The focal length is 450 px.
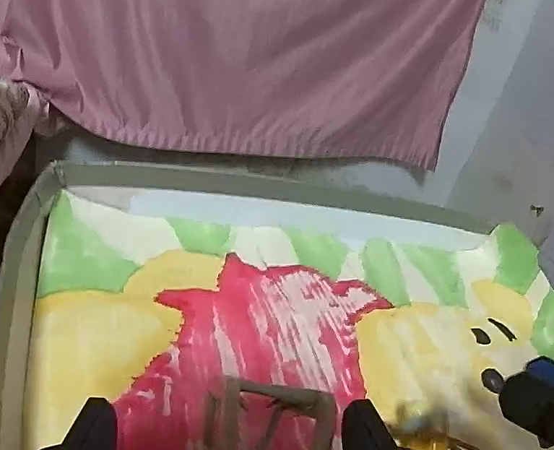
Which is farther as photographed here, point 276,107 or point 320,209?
point 276,107

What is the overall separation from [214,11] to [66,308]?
107.1cm

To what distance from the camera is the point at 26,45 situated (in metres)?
0.993

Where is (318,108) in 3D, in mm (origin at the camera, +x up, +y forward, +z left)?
(341, 1266, -125)

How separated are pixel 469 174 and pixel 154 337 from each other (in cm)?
152.2

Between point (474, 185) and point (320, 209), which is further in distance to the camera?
point (474, 185)

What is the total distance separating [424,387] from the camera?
20.8 cm

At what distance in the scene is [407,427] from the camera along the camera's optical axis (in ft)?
0.578

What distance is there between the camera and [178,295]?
20.9 centimetres

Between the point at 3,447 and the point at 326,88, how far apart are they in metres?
1.249

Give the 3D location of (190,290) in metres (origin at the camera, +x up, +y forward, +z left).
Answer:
(-0.032, 0.215, 0.043)

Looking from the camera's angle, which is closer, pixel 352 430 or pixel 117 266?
pixel 352 430

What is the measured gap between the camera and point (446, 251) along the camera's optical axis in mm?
345

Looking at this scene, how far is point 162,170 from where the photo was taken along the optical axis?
249mm

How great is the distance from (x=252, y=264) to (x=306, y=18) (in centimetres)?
104.8

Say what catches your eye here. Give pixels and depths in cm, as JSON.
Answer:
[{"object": "painted tray", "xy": [6, 332], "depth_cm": 13.1}]

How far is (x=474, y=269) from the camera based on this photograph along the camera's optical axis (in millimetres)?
335

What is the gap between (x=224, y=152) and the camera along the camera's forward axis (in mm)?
1287
